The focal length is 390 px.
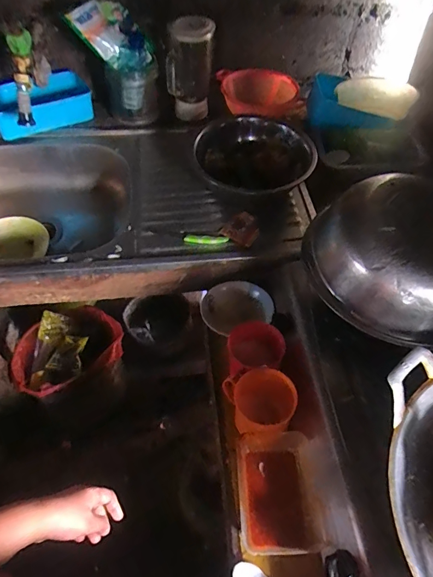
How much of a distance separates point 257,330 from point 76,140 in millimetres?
770

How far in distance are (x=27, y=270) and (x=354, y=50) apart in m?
1.16

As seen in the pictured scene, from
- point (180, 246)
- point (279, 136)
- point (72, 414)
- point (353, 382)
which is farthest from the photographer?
point (72, 414)

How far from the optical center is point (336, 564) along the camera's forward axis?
0.53 m

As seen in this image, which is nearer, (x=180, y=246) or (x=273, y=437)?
(x=273, y=437)

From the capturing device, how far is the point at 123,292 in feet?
3.05

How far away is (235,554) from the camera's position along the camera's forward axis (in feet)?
1.98

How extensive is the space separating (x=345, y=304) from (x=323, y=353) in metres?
0.12

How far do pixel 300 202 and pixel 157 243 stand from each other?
0.38m

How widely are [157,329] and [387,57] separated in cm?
118.5

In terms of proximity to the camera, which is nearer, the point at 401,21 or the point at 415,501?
the point at 415,501

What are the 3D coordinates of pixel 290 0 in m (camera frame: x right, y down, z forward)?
(0.198, -0.777, 1.052)

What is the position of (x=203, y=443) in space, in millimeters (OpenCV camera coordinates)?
(-44, 526, 1322)

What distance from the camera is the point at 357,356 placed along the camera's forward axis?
67.7cm

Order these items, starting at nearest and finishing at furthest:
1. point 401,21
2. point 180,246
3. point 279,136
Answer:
point 180,246, point 279,136, point 401,21

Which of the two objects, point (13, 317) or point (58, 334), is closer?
point (58, 334)

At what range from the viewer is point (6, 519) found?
429 mm

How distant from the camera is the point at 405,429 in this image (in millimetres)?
494

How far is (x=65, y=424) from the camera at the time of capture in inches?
56.46

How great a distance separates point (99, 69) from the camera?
3.536ft

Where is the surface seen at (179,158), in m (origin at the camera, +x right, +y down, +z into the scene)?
(-0.099, -0.343, 1.029)

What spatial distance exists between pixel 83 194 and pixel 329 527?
1.03 metres

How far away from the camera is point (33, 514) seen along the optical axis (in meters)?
0.45
